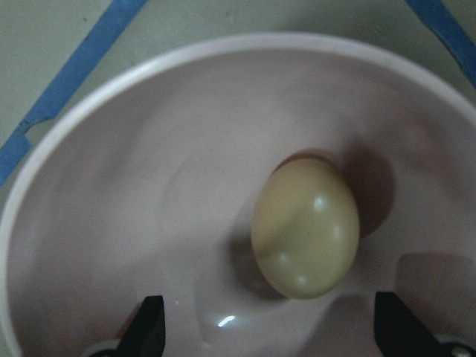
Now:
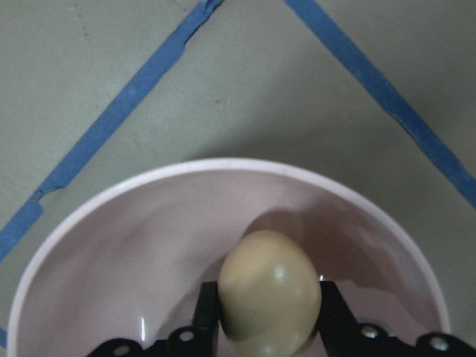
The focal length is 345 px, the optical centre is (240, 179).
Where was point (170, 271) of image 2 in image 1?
[175, 213]
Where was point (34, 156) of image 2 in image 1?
[17, 81]
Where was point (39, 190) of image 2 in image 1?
[25, 122]
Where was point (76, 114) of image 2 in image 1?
[62, 29]
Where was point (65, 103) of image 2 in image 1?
[49, 15]
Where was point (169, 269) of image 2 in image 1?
[174, 211]
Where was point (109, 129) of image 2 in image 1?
[102, 47]
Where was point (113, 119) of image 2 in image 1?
[105, 35]
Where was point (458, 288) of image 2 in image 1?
out of view
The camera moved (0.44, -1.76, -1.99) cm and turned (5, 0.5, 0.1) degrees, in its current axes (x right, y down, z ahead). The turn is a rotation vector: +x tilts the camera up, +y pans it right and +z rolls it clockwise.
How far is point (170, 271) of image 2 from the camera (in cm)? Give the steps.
Match in image 1: (175, 213)
Lens distortion: small
With the camera's turn undone = (175, 213) rotated by (-5, -0.5, -0.1) degrees = (171, 244)
Disparity in y = 244 − 271 = -27 px
Pixels from centre = 244 − 179 = 65 px
Depth = (focal length × move down − pixels from centre × move ahead) ÷ disparity = (345 × (-1.76) − 65 × (-1.99)) ÷ (-27) = (-607.2 − (-129.35)) ÷ (-27) = -477.85 ÷ (-27) = 17.7 cm
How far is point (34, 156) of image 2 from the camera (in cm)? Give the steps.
Match in image 1: (17, 81)
Lens distortion: small
With the camera's turn undone = (17, 81) rotated by (-5, -0.5, -0.1) degrees = (17, 113)
Disparity in y = 113 − 156 = -43 px
Pixels from centre = 113 − 179 = -66 px
Depth = (focal length × move down − pixels from centre × move ahead) ÷ disparity = (345 × (-1.76) − (-66) × (-1.99)) ÷ (-43) = (-607.2 − 131.34) ÷ (-43) = -738.54 ÷ (-43) = 17.2 cm
